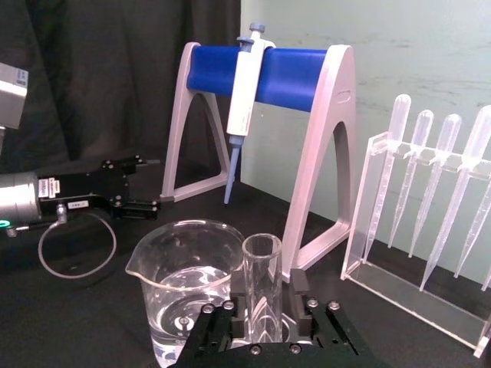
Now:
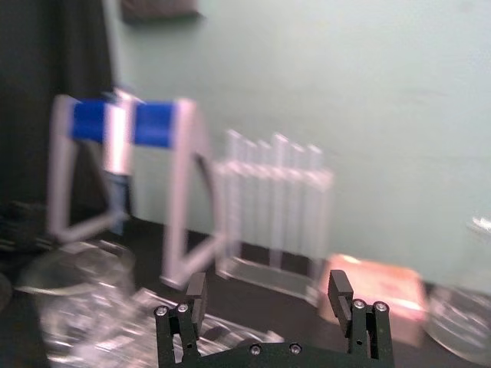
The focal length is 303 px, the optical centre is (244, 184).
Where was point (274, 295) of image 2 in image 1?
[417, 326]
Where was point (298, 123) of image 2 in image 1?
[465, 90]
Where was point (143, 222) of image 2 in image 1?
[251, 190]
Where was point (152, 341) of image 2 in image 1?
hidden
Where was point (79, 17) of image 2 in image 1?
out of view
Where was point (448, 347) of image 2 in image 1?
out of view
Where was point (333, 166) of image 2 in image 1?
out of view
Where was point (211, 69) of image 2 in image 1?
[352, 14]
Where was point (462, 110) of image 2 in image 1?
out of view
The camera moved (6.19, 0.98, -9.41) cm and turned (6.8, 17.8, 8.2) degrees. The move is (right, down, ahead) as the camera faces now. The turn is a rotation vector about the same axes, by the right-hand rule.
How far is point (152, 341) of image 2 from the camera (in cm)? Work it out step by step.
Match in image 1: hidden, so can't triangulate
Depth by eye ≈ 36.6 cm
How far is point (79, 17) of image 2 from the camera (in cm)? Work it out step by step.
Match in image 1: out of view, so can't triangulate
Depth by eye ≈ 82.1 cm
